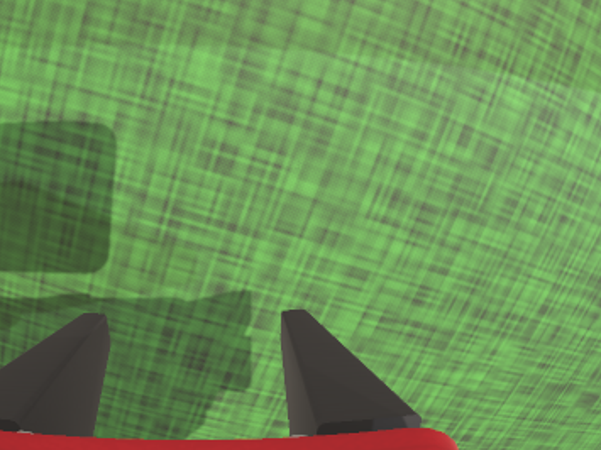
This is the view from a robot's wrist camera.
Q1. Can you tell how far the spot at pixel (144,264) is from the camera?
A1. 0.143 m

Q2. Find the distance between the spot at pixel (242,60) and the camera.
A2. 0.125 m

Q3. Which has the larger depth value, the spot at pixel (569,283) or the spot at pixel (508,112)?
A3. the spot at pixel (569,283)

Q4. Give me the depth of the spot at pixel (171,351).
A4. 0.155 m

